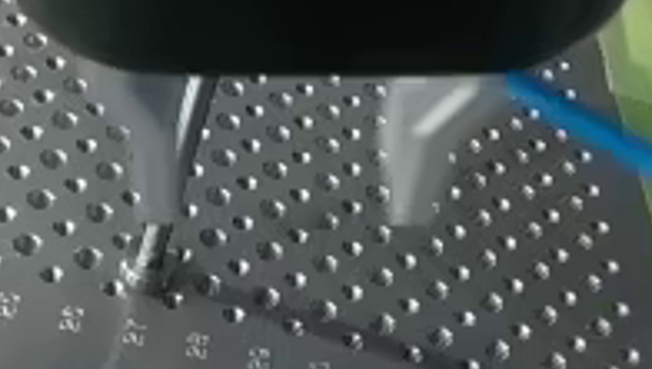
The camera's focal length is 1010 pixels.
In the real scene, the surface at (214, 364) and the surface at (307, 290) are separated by 5 centimeters, point to point.
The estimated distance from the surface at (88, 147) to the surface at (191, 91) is 10 centimeters.
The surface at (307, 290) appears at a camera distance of 34 centimeters.
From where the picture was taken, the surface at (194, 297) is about 32 centimeters away.
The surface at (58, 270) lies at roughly 31 centimeters from the camera.
